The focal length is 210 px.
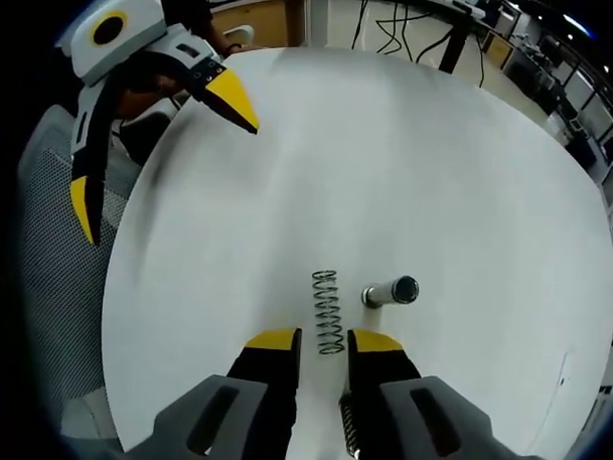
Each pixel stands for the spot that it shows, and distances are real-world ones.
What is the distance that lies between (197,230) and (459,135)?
281 mm

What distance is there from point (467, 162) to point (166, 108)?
1.921 feet

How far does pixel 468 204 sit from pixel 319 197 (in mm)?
133

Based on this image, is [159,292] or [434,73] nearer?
[159,292]

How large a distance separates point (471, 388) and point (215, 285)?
0.719 ft

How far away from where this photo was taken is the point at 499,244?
0.438ft

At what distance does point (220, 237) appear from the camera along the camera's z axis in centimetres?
15.3

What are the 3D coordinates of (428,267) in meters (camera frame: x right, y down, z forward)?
(0.087, 0.026, 0.134)

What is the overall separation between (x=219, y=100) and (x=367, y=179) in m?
0.123

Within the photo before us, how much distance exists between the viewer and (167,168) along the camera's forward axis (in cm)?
18.5

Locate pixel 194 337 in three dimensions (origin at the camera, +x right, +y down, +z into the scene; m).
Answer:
(-0.084, 0.078, 0.127)

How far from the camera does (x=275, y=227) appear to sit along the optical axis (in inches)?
5.99

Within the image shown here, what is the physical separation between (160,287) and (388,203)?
0.195 meters

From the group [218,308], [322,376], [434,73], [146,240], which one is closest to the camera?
[322,376]

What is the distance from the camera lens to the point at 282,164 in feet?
0.562

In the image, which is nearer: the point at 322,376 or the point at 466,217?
the point at 322,376

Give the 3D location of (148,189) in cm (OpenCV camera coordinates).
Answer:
(-16.9, -4.4, 17.9)

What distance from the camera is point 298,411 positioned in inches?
4.16

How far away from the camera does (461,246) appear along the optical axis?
13.7 centimetres

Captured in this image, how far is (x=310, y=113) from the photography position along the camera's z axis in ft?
0.633

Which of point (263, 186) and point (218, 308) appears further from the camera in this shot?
point (263, 186)

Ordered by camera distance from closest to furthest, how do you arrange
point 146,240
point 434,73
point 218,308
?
point 218,308
point 146,240
point 434,73

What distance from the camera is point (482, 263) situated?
130 millimetres
